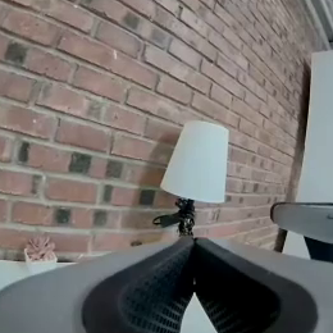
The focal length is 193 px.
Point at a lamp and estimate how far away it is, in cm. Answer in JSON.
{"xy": [197, 161], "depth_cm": 41.1}
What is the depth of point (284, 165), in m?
1.05
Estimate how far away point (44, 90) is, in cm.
31.0
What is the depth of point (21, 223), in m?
0.29
